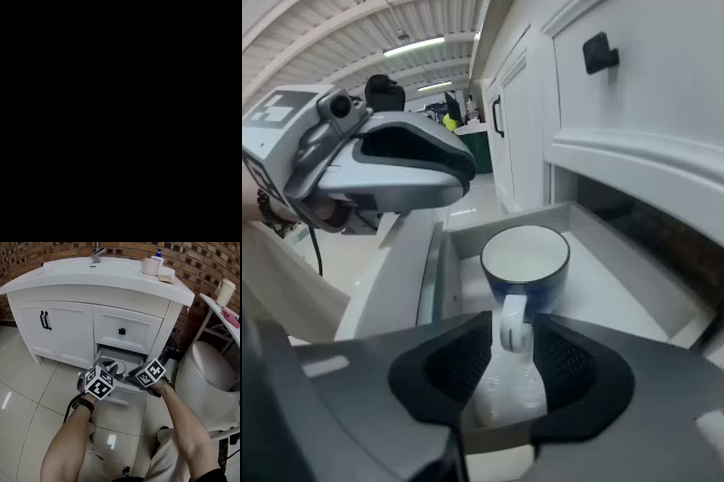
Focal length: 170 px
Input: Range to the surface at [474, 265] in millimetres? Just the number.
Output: 270
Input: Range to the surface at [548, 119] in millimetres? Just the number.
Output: 216
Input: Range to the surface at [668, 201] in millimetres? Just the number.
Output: 73
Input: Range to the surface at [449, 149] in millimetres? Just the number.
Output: 110
